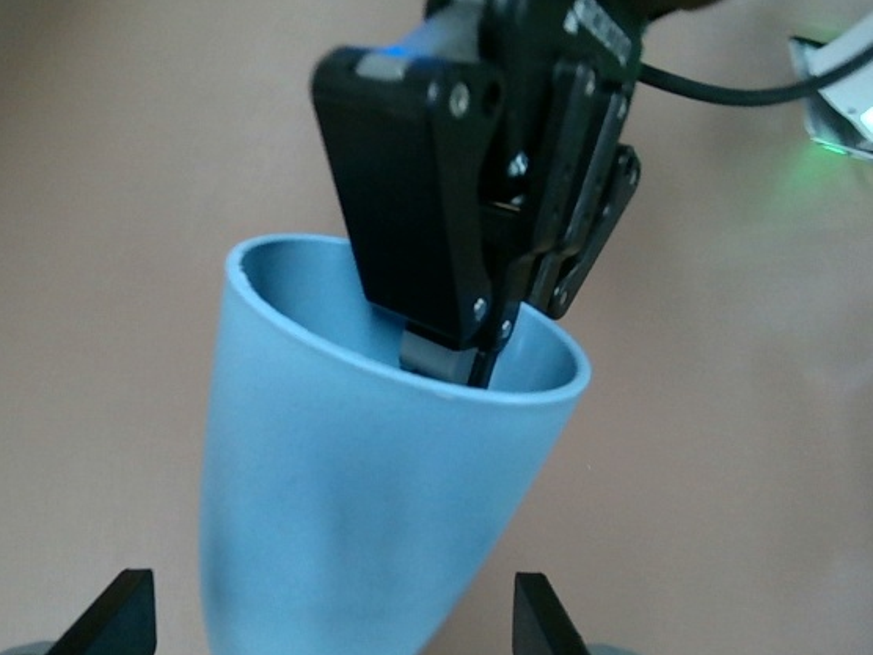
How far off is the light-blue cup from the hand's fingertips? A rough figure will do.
approximately 3 centimeters

